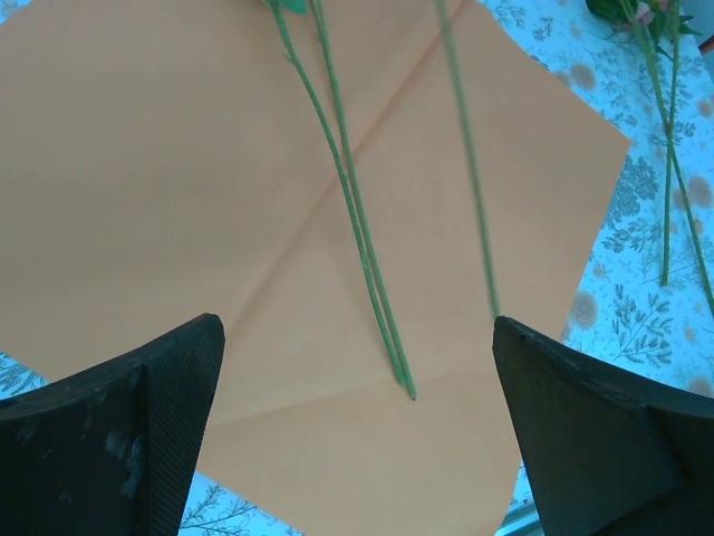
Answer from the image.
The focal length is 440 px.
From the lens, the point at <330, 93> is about 42.4 centimeters away.
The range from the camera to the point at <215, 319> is 14.4 centimeters.
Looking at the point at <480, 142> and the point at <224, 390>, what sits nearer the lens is the point at <224, 390>.
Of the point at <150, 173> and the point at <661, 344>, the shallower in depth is the point at <150, 173>.
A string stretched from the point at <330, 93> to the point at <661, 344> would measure 45.2 centimeters.
